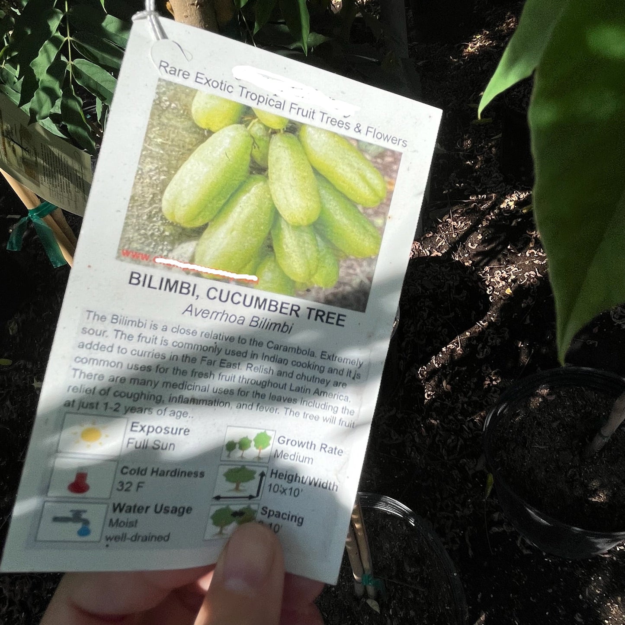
Is the green leaf @ (47, 77) nearer to the camera than the bamboo stake @ (362, 543), or the other way round?
Answer:
The green leaf.
What is the distance between the green leaf @ (47, 77) and the bamboo stake @ (362, 543), measured point to point, in m? A rough figure will do.
Answer:
0.58 m.
is the spot at (493, 532) further away than 2 m from cam
Answer:
No.
What is the depth value of the spot at (427, 509), in m? A rough figure will do.
Answer:
0.96 m.
For this image, determine the depth of the spot at (65, 448). (Unit: m) A rough figure will do.
Answer:
0.45 m.
how far away is the spot at (576, 177) from the camera in this shot
(Unit: m) A rough figure will do.
Answer:
0.31 m.
